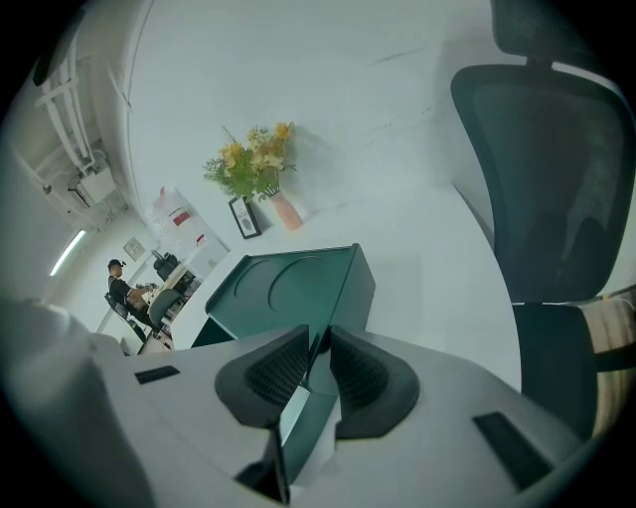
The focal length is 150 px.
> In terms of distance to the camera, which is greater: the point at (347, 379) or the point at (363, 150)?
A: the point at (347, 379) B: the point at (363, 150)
B
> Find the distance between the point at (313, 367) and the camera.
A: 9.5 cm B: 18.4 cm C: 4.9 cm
A
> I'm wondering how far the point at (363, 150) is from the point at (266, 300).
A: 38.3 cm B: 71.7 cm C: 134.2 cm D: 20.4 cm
A
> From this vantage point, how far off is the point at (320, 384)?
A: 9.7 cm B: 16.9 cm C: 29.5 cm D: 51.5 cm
A
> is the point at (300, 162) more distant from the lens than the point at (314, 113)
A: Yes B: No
A
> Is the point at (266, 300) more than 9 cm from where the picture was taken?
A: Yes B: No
A
